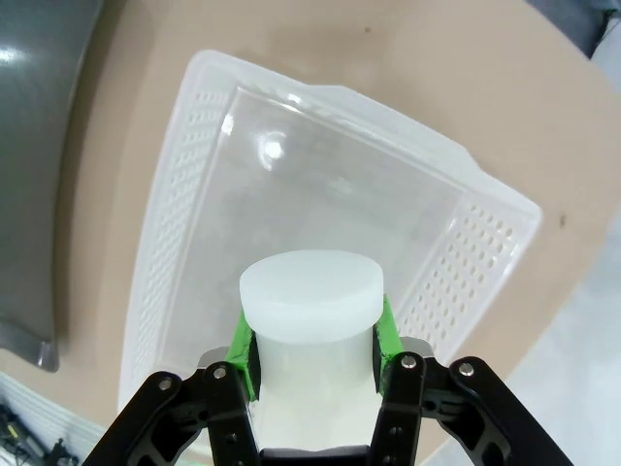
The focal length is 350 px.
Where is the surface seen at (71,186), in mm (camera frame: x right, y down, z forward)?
(-195, -44, 235)

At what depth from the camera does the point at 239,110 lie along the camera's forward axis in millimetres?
221

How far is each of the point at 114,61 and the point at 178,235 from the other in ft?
0.450

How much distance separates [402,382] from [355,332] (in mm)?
26

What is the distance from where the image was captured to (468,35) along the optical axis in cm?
20.3

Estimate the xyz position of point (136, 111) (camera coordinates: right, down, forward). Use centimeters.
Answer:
(-12.6, -9.3, 21.7)

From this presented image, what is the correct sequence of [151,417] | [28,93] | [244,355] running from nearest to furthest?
[151,417], [244,355], [28,93]

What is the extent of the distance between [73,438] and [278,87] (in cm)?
88.5

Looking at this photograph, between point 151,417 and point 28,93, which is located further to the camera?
point 28,93

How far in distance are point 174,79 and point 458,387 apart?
239 millimetres

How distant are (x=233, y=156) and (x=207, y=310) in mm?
131

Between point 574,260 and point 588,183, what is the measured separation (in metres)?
0.080

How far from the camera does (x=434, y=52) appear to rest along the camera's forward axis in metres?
0.209

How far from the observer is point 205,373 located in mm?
103

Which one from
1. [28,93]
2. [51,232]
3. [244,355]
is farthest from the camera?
[51,232]

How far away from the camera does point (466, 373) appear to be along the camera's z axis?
0.100 meters

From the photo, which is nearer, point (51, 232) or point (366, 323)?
point (366, 323)

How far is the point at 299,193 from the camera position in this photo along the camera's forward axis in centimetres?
24.7

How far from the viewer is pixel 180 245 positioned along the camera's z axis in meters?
0.251

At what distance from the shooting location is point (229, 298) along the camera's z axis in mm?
280

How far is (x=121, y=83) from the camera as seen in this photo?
208 mm

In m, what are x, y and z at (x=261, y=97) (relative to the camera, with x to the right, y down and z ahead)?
(-0.034, -0.095, 0.218)
